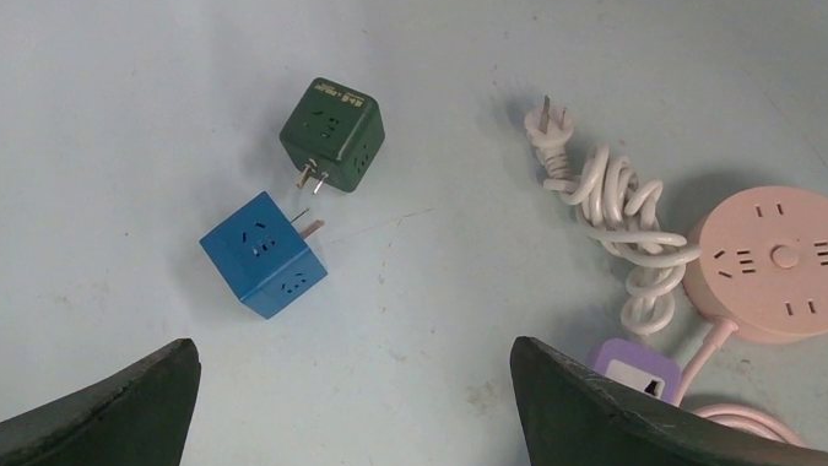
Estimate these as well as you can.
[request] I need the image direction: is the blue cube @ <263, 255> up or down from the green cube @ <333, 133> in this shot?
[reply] down
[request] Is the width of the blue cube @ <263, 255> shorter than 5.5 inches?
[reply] yes
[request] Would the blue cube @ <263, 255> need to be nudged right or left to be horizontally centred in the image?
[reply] right
